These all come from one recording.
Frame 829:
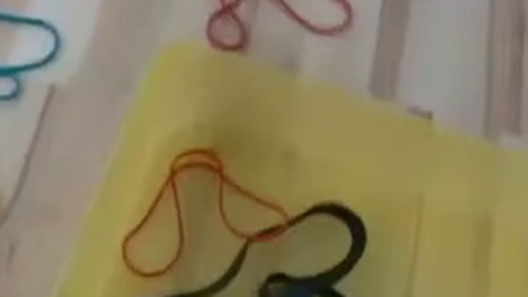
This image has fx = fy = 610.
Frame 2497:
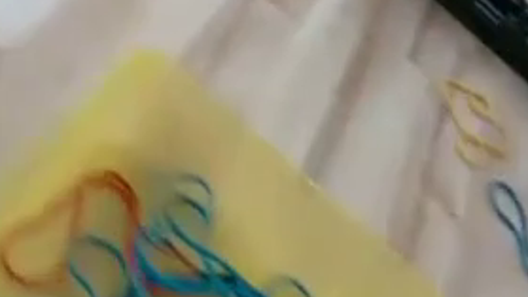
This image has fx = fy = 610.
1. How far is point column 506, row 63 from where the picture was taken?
60.0 cm
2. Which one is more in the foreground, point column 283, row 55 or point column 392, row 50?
point column 283, row 55
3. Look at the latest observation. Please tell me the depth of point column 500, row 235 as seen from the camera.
48.2 cm
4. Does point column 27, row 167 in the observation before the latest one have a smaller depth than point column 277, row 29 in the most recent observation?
yes
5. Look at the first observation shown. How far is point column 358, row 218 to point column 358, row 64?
10.9 cm
